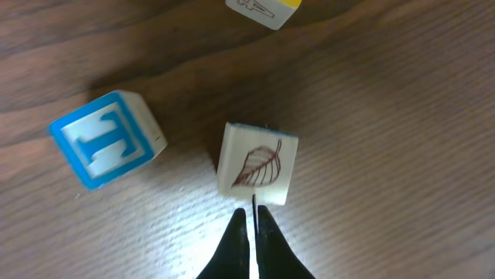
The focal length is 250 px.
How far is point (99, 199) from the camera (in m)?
0.128
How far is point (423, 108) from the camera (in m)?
0.149
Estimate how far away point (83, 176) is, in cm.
9.7
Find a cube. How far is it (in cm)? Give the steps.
Location: (109, 138)
Edge pixels: (90, 102), (126, 172)
Size in pixels = sqrt((126 - 90)**2 + (172 - 102)**2) = 79 px
True size ~ 3.0 cm
Distance from the camera = focal length * true size / size in pixels = 250 * 3.0 / 79 = 9.5 cm
